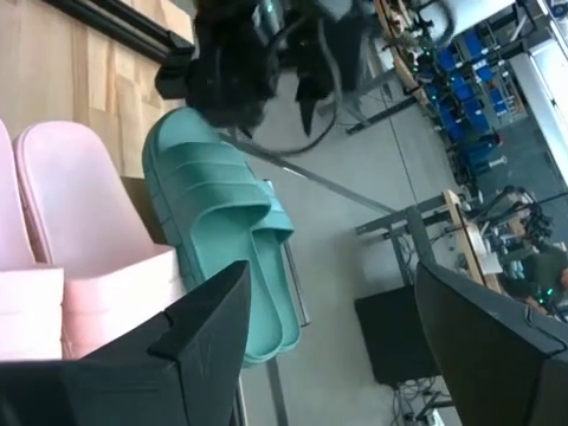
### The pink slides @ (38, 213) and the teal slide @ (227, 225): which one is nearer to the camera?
The pink slides.

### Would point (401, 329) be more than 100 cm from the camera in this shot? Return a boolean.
True

